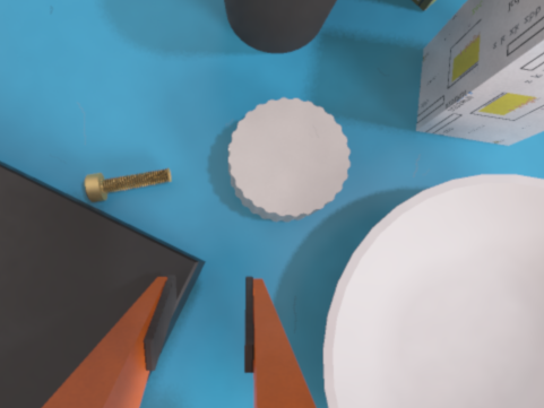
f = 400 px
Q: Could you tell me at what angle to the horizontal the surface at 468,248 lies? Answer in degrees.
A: 33
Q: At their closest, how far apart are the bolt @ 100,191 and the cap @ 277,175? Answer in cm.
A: 2.4
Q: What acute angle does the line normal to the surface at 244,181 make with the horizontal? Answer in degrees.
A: 89
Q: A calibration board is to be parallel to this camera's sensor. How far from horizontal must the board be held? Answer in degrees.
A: 10
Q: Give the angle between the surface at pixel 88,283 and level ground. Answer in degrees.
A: 0
